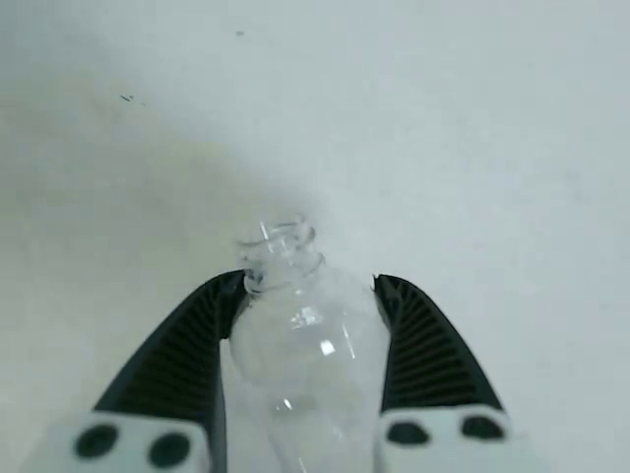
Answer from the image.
Prompt: Say the depth of the white table located at (492, 118). No need to be exact. Reply in plain English.
Response: Close to 6 inches.

Prompt: Report the depth value at the spot at (89, 59). No need to be exact. Reply in plain English.
Response: 6 inches.

Prompt: Less than 12 inches between the lens and the spot at (505, 198)? (Y/N)
Response: Y

Prompt: Judging from the image, how far is the white table located at (492, 118) from the spot at (473, 275)? No need to be exact. Reply in plain English.
Response: Approximately 2 inches.

Prompt: Ranking the spot at (503, 283) and the spot at (468, 419) by distance from the camera, which comes out farther? Reply in plain English.
Response: I'd go with the spot at (503, 283).

Prompt: Estimate how far from the lens the spot at (473, 275) is. No need to be exact. Reply in plain English.
Response: I'd estimate 7 inches.

Prompt: At what distance from the camera does the spot at (168, 176) appear? No need to be exact. Reply in plain English.
Response: I'd estimate 6 inches.

